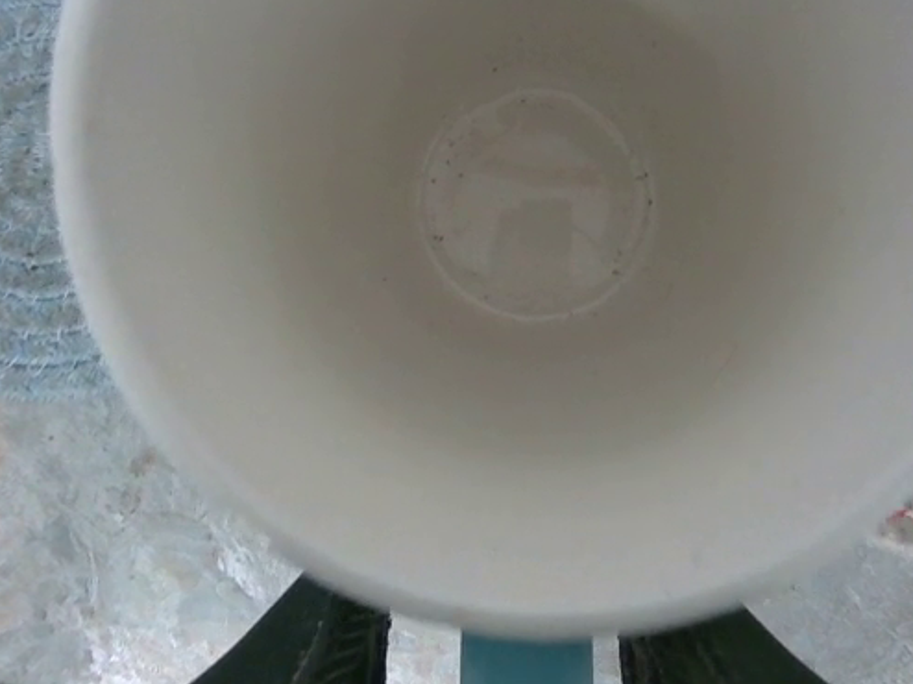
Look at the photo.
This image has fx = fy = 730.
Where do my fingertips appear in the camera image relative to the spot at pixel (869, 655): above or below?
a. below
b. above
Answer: b
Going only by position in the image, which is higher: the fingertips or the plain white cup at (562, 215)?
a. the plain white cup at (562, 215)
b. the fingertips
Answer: a
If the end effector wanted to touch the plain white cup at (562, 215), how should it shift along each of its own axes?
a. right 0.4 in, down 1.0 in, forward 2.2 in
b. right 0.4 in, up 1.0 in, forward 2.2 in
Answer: b
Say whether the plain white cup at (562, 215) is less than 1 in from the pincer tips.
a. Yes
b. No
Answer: b
